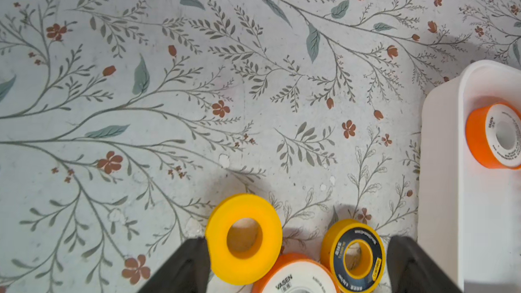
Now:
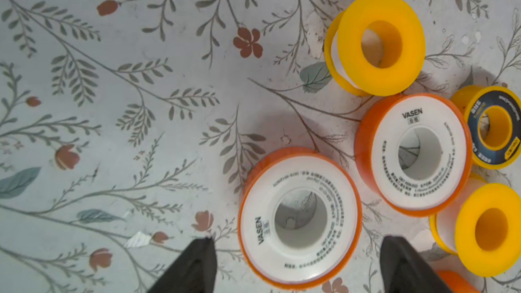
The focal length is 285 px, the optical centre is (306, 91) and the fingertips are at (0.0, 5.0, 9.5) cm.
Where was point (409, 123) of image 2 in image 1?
[283, 291]
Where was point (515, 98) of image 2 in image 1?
[368, 228]
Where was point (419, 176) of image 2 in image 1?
out of view
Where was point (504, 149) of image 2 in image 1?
[370, 273]
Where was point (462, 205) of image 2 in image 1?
out of view
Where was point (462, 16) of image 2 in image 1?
[316, 170]
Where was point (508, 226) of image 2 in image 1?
out of view
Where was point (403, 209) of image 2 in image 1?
out of view
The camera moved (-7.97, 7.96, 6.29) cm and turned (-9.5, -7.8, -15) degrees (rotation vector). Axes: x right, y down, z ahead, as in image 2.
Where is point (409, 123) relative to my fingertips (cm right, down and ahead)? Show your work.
In image 1: (283, 291)
Lens distortion: small
Corrected for the turn = (283, 291) rotated by (9.5, 7.8, 15) degrees = (282, 220)
Disparity in x = 282 − 409 = -127 px
Pixels from centre = 282 − 306 = -24 px
Depth = (focal length × move right − pixels from centre × move ahead) ÷ disparity = (285 × (-7.97) − (-24) × 6.29) ÷ (-127) = (-2271.45 − (-150.96)) ÷ (-127) = -2120.49 ÷ (-127) = 16.7 cm
Right of the camera ≈ 6.1 cm
Down from the camera ≈ 1.7 cm
From the fingertips = (right, down, depth) − fingertips = (6.1, 1.7, 16.7) − (0.0, 5.0, 9.5) = (6.1, -3.3, 7.2) cm
If I closed now, would that point be between the fingertips? no
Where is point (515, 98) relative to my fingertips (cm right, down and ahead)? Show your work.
In image 1: (368, 228)
Lens distortion: small
Corrected for the turn = (368, 228) rotated by (9.5, 7.8, 15) degrees = (373, 193)
Disparity in x = 373 − 515 = -142 px
Pixels from centre = 373 − 306 = 67 px
Depth = (focal length × move right − pixels from centre × move ahead) ÷ disparity = (285 × (-7.97) − 67 × 6.29) ÷ (-142) = (-2271.45 − 421.43) ÷ (-142) = -2692.88 ÷ (-142) = 19.0 cm
Right of the camera ≈ 14.1 cm
Down from the camera ≈ 0.4 cm
From the fingertips = (right, down, depth) − fingertips = (14.1, 0.4, 19.0) − (0.0, 5.0, 9.5) = (14.1, -4.6, 9.5) cm
If I closed now, would that point be between the fingertips? no
